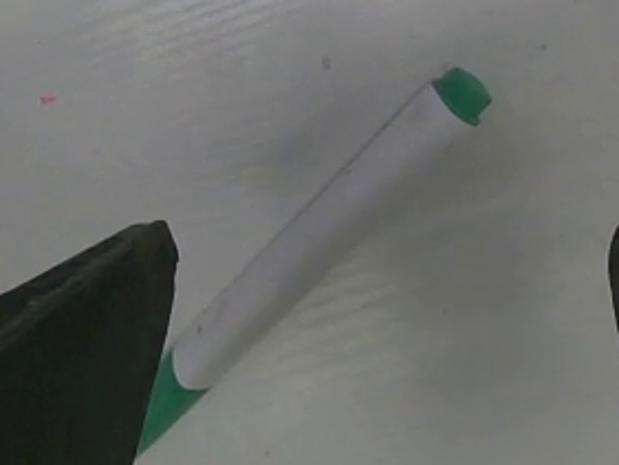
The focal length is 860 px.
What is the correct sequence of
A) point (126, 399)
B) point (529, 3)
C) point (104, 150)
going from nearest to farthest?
point (126, 399) → point (529, 3) → point (104, 150)

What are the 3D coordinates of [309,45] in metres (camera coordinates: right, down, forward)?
(0.000, -0.039, 0.177)

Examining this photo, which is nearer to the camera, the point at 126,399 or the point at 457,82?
the point at 126,399

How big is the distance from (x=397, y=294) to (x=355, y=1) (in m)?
0.065

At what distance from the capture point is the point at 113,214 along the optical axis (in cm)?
19.9

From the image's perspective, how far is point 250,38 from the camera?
179 mm

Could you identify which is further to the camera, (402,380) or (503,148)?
(402,380)

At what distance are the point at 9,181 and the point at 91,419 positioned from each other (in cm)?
9.4

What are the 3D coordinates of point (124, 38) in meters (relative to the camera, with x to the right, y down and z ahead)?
(-0.038, -0.041, 0.184)

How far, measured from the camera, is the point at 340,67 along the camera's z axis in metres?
0.177

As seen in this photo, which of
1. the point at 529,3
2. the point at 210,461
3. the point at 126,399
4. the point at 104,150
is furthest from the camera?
the point at 210,461

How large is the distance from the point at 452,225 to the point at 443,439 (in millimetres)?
53

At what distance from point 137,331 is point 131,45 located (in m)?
0.071

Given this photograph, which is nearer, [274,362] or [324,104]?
[324,104]

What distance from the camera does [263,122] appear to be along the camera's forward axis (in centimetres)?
18.5

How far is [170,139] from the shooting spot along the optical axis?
19.0 centimetres

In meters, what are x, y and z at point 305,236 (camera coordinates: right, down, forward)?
(-0.001, 0.001, 0.191)

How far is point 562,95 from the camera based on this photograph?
17.0 centimetres

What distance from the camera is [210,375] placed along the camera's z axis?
0.208m

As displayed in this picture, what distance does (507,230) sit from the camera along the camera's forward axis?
7.20 inches

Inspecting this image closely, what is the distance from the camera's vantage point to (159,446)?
21.8cm

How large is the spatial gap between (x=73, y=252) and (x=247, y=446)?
0.061 meters

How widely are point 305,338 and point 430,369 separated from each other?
2.9 centimetres
